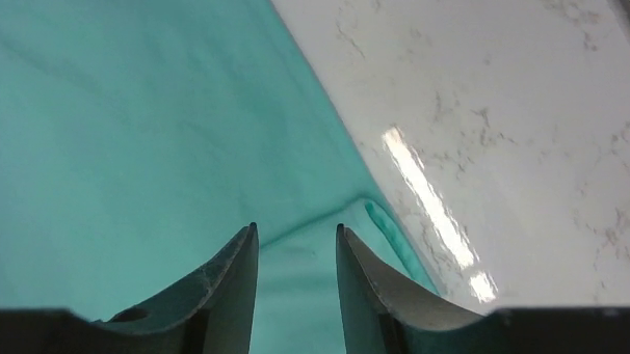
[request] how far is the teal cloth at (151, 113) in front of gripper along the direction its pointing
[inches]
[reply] 5.4 inches along the approach axis.
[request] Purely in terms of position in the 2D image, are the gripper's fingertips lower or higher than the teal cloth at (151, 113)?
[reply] The gripper's fingertips are lower in the 2D image.
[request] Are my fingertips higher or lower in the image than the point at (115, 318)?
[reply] In the image, the fingertips appear higher than the point at (115, 318).
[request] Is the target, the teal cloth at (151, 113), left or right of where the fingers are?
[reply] Left, that's it.
